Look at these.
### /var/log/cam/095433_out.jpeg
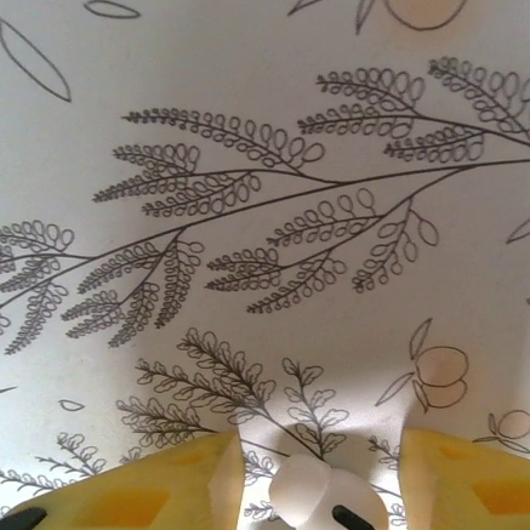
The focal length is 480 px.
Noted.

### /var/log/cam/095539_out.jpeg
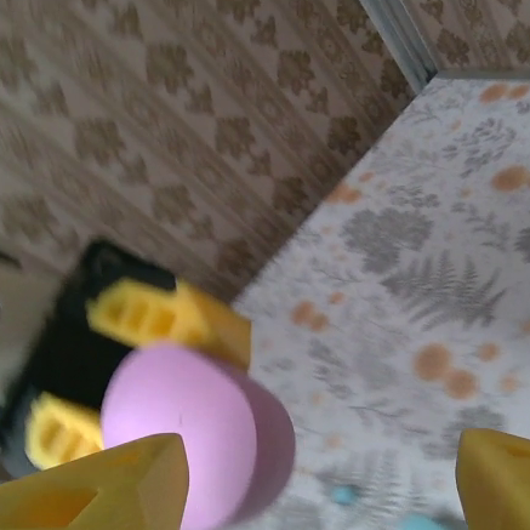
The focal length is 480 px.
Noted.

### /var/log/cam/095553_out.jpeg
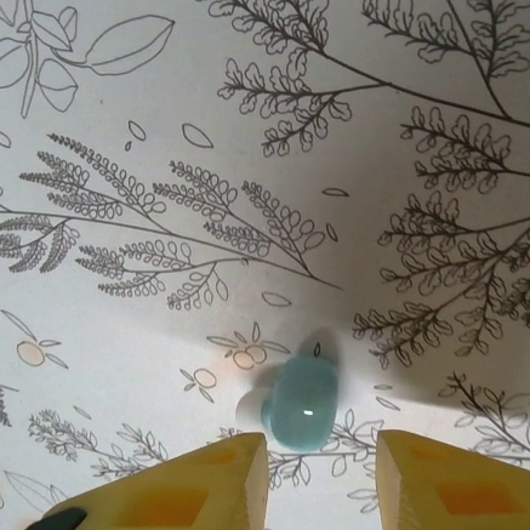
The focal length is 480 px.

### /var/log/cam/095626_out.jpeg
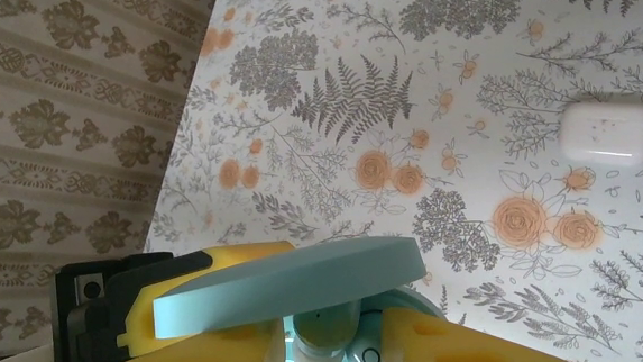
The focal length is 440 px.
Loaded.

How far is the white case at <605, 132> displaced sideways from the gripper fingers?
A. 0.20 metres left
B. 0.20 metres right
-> B.
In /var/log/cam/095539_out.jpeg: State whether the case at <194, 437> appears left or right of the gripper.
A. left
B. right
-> A.
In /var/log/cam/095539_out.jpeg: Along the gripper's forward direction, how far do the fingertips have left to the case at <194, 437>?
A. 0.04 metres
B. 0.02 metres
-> B.
